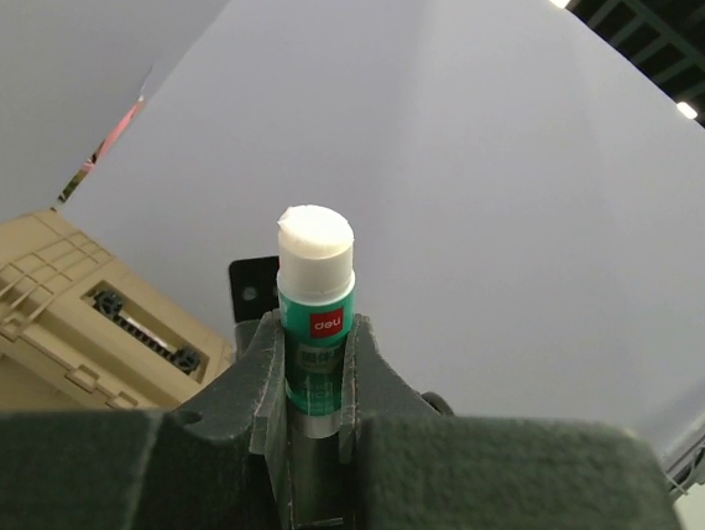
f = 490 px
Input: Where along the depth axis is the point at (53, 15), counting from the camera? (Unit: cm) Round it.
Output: 59 cm
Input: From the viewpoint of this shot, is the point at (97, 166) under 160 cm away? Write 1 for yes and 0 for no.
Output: 1
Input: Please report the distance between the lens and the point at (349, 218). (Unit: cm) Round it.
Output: 79 cm
